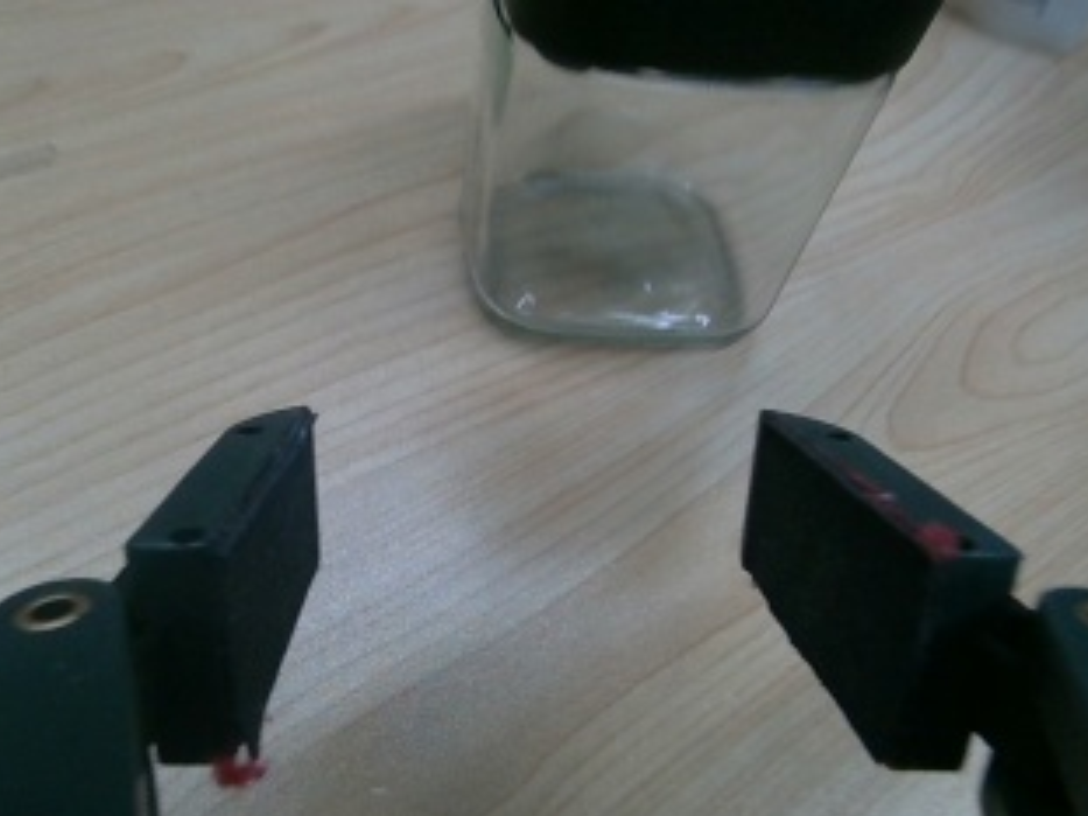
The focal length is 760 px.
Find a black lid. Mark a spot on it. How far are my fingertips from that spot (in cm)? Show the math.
Where the fingertips would meet: pixel (531, 464), depth ≈ 11.2 cm
Black lid: pixel (634, 43), depth ≈ 12.7 cm
Ahead = object depth - fingertip depth = 12.7 - 11.2 = 1.5 cm
Right of the fingertips ≈ 1.9 cm
Down from the fingertips ≈ -7.0 cm
Distance = sqrt(ahead^2 + right^2 + down^2) = sqrt(1.5^2 + 1.9^2 + (-7.0)^2) = 7.4 cm
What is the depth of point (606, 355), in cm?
17.5
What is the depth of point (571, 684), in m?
0.127
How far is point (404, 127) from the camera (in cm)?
22.6
